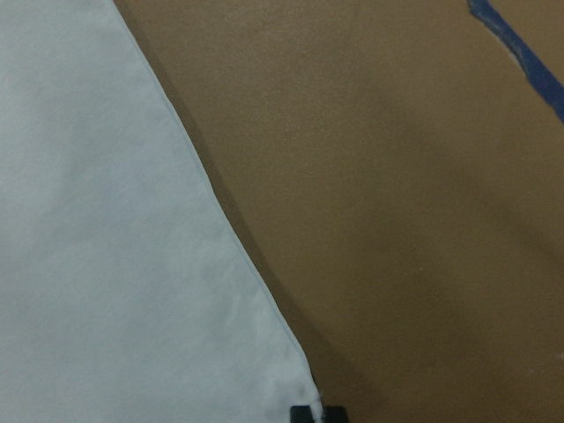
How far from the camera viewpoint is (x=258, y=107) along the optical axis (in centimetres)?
19.7

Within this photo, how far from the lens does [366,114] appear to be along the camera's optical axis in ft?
0.618

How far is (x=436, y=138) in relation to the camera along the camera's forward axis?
181mm

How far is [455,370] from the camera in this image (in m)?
0.160

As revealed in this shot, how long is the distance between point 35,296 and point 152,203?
7.0cm

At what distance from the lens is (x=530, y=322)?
0.159 metres

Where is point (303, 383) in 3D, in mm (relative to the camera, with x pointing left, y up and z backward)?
(-8, -71, -167)

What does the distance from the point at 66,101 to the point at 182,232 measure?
98 mm

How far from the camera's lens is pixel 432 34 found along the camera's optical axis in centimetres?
19.2

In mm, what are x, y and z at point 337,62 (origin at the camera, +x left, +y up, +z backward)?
(-26, 71, -196)

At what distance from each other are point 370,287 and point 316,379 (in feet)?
0.143

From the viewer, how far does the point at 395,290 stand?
0.170 m

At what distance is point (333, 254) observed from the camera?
0.177 meters

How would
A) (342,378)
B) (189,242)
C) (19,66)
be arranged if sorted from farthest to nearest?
(19,66) → (189,242) → (342,378)

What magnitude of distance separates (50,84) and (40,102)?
0.011 meters

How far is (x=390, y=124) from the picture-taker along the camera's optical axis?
0.609ft

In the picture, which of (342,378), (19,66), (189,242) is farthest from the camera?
(19,66)

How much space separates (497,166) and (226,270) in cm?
12.5

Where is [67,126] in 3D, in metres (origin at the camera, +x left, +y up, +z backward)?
(0.111, 0.043, -0.210)

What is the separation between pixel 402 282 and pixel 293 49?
12.2cm

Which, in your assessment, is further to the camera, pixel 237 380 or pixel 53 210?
pixel 53 210

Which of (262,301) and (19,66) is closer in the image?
(262,301)
